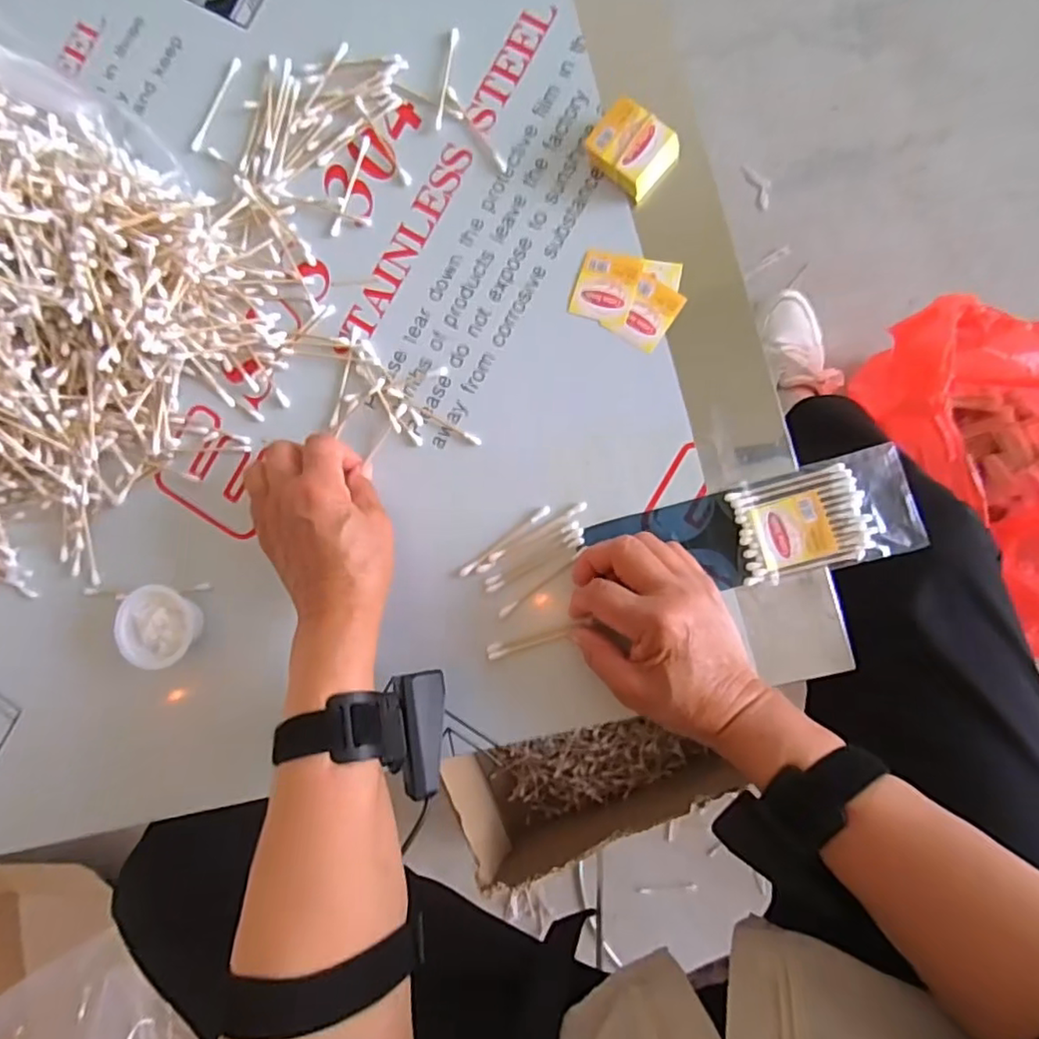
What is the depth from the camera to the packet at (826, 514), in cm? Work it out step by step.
Edge pixels: (739, 544), (910, 494)
Actual size across the view ~ 11.1 cm
Size in pixels = sqrt((910 - 739)**2 + (544 - 494)**2) = 178 px
Focal length ~ 620 px
Distance = focal length * actual size / size in pixels = 620 * 11.1 / 178 = 38.7 cm
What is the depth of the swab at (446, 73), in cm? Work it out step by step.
Edge pixels: (454, 27), (438, 131)
Actual size across the view ~ 7.3 cm
Size in pixels = sqrt((454 - 438)**2 + (131 - 27)**2) = 105 px
Distance = focal length * actual size / size in pixels = 620 * 7.3 / 105 = 43.1 cm
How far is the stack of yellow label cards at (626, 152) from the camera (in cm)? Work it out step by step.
Edge pixels: (599, 119), (665, 176)
Actual size across the view ~ 5.7 cm
Size in pixels = sqrt((665 - 599)**2 + (176 - 119)**2) = 87 px
Distance = focal length * actual size / size in pixels = 620 * 5.7 / 87 = 40.6 cm
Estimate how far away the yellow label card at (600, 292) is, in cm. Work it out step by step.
Edge pixels: (621, 254), (598, 323)
Actual size across the view ~ 4.8 cm
Size in pixels = sqrt((621 - 598)**2 + (323 - 254)**2) = 73 px
Distance = focal length * actual size / size in pixels = 620 * 4.8 / 73 = 40.8 cm
